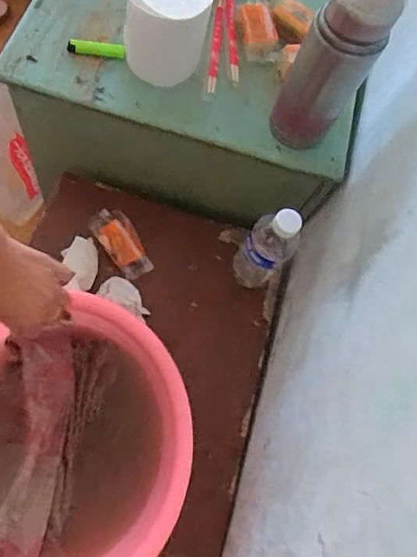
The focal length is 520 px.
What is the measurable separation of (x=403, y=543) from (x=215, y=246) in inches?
21.43

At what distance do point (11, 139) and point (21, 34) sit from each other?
0.448m

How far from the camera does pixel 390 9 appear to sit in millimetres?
454

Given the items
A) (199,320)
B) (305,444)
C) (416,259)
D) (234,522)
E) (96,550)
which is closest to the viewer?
(416,259)

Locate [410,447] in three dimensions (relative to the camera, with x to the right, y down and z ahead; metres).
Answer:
(0.127, 0.101, 0.376)

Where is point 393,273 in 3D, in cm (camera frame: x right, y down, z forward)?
(16.0, -1.1, 48.3)

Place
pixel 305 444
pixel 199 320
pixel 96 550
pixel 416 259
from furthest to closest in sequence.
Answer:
pixel 199 320 > pixel 96 550 > pixel 305 444 > pixel 416 259

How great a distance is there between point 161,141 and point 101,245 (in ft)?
0.631

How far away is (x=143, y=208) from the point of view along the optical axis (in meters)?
0.862

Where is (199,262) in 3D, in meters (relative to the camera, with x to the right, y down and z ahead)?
(-0.018, -0.034, 0.855)

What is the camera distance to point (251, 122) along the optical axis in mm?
691

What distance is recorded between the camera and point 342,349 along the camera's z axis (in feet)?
1.784

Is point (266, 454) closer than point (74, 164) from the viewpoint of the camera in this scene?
Yes

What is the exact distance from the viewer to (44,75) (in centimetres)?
65.4

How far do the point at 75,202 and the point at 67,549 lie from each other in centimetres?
47.0

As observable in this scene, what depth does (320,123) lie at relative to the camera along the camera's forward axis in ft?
2.085

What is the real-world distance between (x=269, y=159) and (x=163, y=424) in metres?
0.364

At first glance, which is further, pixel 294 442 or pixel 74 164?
pixel 74 164

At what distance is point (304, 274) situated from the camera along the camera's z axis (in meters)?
0.773

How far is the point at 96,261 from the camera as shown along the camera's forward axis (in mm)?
797

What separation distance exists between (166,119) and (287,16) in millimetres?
230

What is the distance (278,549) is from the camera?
0.551 m

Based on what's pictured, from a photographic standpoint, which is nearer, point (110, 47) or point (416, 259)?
point (416, 259)
